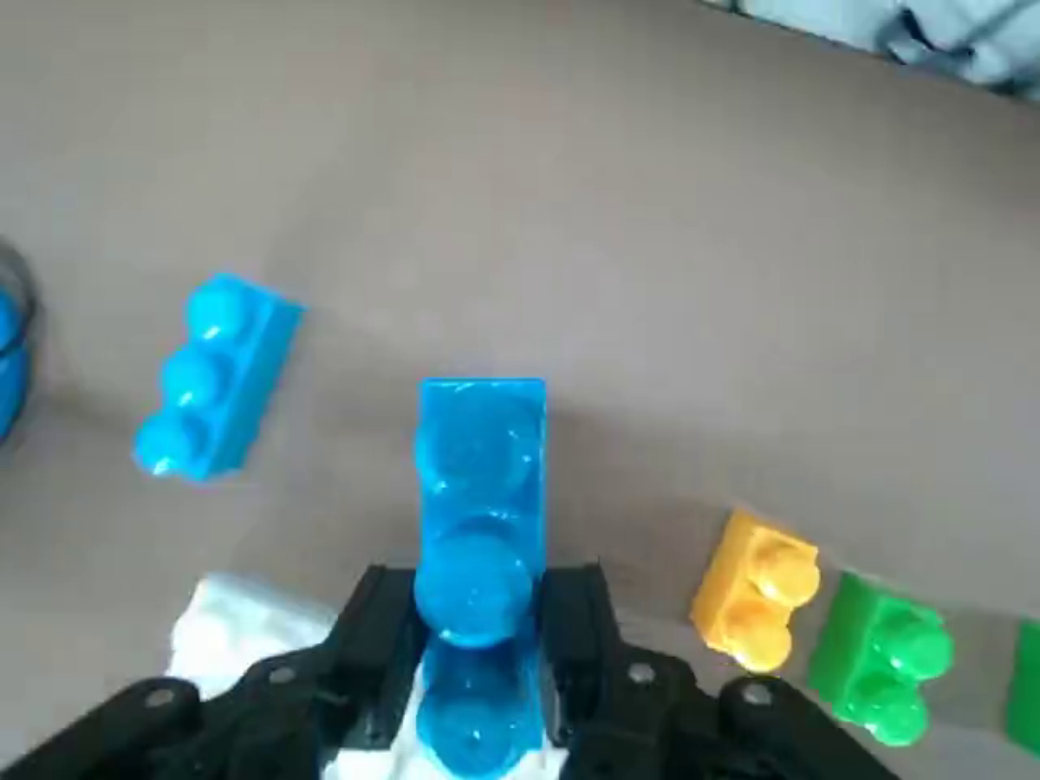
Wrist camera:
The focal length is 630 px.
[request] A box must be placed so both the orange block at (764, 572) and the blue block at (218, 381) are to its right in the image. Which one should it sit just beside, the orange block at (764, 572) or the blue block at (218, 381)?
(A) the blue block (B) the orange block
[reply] (A) the blue block
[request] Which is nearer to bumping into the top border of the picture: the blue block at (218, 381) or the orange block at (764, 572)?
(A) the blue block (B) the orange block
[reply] (A) the blue block
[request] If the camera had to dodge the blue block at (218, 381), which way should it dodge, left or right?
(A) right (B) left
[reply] (A) right
